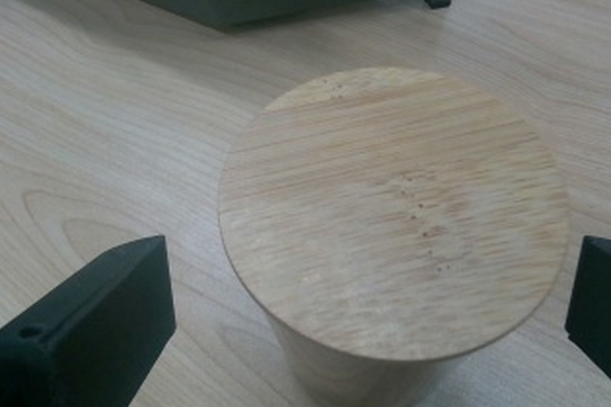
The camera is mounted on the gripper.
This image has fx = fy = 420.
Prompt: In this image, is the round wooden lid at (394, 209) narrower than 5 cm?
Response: No.

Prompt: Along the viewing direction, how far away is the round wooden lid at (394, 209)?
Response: 7.8 cm.

